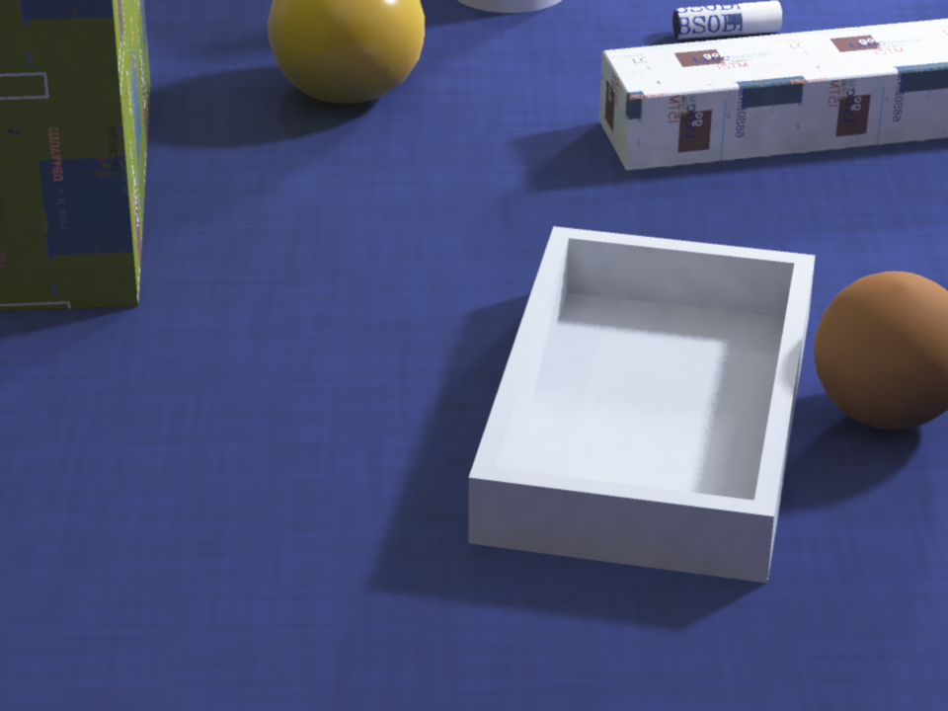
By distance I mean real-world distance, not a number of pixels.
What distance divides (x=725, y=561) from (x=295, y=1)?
0.366 m

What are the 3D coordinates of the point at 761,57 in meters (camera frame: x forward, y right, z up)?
(1.027, 0.124, 0.129)

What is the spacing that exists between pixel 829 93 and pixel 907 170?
47 millimetres

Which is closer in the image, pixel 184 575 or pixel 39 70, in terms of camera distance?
pixel 184 575

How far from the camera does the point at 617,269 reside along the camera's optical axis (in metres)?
0.919

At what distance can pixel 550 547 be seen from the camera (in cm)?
79.8

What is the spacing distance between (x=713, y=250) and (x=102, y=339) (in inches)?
9.29

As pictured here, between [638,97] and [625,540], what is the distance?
0.880ft

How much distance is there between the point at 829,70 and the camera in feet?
3.338

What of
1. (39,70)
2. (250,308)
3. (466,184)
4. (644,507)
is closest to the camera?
(644,507)

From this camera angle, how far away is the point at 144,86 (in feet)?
3.377

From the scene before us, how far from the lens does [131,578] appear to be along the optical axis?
0.787m

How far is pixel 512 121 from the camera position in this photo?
1051 millimetres

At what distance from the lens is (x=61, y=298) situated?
3.014 feet

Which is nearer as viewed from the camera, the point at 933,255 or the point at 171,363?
the point at 171,363

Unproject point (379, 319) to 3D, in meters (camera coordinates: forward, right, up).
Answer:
(0.918, -0.036, 0.014)

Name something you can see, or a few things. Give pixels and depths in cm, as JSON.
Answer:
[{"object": "ball", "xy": [886, 351], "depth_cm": 82.5}, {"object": "tray", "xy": [647, 406], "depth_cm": 86.6}]

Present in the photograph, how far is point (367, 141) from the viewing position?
103.5 centimetres
